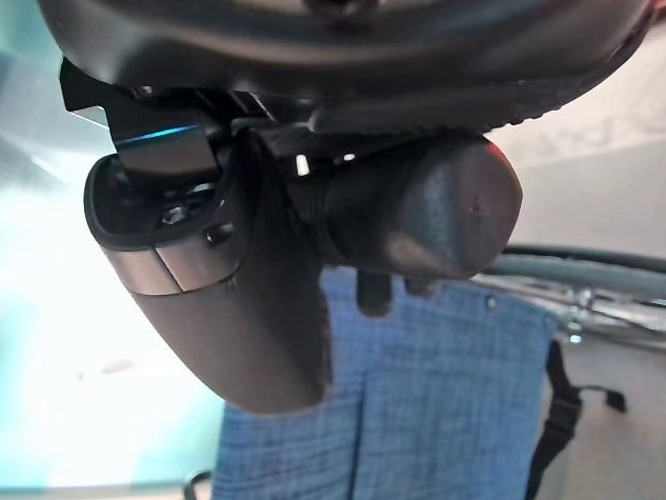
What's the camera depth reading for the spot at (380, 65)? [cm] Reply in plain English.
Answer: Maybe 4.6 centimetres.
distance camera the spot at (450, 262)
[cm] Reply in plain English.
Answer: Roughly 6.8 centimetres from the viewpoint.
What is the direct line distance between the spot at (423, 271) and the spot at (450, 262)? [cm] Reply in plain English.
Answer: They're about 0.6 centimetres apart.
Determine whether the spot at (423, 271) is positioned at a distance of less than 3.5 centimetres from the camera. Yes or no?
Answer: no
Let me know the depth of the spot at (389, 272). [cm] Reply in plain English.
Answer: Estimated at 7.4 centimetres.
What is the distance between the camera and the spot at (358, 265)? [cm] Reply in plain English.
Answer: Depth: 7.9 centimetres.
